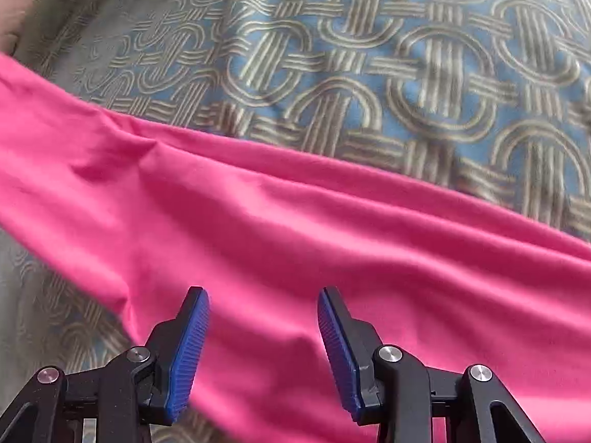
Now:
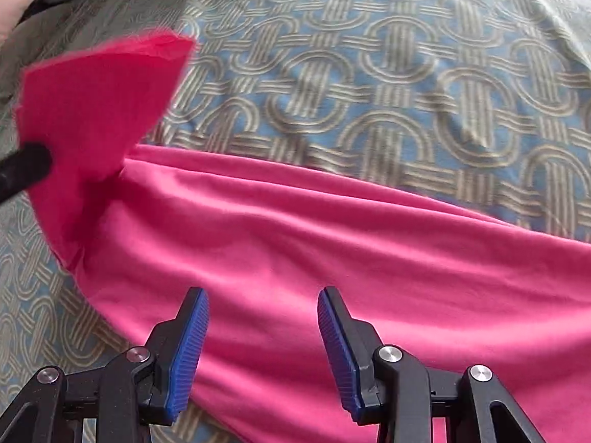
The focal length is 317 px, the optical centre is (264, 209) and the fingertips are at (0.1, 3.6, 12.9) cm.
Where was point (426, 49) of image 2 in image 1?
[564, 47]
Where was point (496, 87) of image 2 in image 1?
out of view
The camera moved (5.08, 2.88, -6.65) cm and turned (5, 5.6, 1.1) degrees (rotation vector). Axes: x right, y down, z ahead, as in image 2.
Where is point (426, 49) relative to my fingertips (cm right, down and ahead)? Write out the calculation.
Same point in image 1: (564, 47)
Lens distortion: too large to triangulate
Estimated depth ≈ 20.4 cm
Right of the camera ≈ 12.9 cm
Down from the camera ≈ -12.7 cm
From the fingertips = (right, down, depth) - fingertips = (12.9, -12.7, 20.4) - (0.1, 3.6, 12.9) = (12.8, -16.3, 7.5) cm
Would the fingertips close on that exact spot? no
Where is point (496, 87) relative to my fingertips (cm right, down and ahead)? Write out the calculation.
Same point in image 1: out of view, so can't triangulate
Estimated depth ≈ 17.2 cm
Right of the camera ≈ 17.0 cm
Down from the camera ≈ -8.9 cm
From the fingertips = (right, down, depth) - fingertips = (17.0, -8.9, 17.2) - (0.1, 3.6, 12.9) = (16.9, -12.5, 4.3) cm
Would the fingertips close on that exact spot? no
